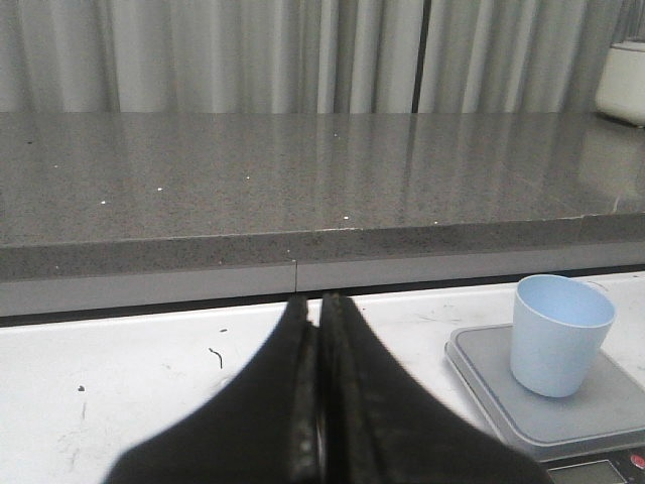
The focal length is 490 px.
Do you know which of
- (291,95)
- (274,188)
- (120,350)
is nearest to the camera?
(120,350)

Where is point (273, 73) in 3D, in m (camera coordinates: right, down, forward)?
(-0.111, -0.328, 1.109)

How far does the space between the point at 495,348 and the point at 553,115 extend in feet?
3.104

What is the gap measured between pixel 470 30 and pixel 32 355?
1086 mm

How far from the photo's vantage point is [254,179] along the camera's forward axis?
2.358 ft

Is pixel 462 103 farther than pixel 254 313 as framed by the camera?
Yes

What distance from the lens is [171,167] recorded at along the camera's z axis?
75.5 centimetres

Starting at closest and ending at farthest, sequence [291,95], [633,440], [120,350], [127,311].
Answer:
[633,440] < [120,350] < [127,311] < [291,95]

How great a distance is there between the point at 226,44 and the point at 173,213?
1.960 feet

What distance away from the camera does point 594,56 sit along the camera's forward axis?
1253mm

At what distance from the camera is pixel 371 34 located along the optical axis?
3.682ft

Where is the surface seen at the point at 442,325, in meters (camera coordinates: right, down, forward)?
(0.138, 0.122, 0.574)

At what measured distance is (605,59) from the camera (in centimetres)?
124.5

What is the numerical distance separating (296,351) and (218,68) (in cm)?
107.4

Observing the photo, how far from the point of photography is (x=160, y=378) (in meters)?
0.477

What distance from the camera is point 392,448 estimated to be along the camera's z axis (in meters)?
0.060

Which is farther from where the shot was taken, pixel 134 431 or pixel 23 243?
pixel 23 243

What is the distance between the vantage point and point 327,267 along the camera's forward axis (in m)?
0.602

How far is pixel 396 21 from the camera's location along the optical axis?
1.121 metres

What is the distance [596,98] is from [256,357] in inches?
53.71

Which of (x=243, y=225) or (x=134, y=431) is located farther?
(x=243, y=225)

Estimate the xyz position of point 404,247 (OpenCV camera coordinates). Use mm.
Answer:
(100, 34, 606)

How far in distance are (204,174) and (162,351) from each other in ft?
0.978
